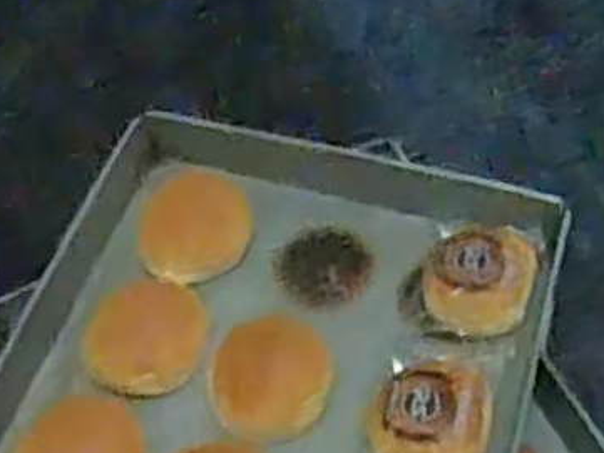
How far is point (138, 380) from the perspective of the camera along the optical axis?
0.972 metres

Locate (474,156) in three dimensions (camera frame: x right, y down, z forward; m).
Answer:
(0.197, -0.080, 1.288)

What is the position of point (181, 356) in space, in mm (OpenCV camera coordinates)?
(-102, 110, 987)

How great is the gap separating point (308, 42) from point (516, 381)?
24.06 inches

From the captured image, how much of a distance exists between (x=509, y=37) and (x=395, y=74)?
144mm

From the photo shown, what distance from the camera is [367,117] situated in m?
1.350

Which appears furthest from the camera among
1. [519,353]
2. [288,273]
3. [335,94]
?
[335,94]

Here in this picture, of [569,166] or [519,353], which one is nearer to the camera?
[519,353]

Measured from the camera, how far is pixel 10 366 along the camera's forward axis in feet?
3.126

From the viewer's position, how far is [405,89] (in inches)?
53.10

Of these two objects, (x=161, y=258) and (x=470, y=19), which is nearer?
(x=161, y=258)

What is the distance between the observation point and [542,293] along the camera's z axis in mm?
957

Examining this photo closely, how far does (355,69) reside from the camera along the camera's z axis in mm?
1374

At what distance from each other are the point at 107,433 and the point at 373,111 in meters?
0.587

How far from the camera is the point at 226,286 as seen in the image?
1.023m

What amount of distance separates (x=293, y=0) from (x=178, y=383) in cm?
59.2

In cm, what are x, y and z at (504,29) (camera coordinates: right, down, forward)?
(23.7, -23.1, 130.8)

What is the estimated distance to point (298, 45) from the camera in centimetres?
139.4

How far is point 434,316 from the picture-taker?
947mm

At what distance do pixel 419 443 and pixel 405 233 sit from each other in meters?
0.214

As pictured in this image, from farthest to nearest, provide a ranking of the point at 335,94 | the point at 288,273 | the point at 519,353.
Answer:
the point at 335,94
the point at 288,273
the point at 519,353

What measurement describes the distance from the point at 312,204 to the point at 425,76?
0.371 meters
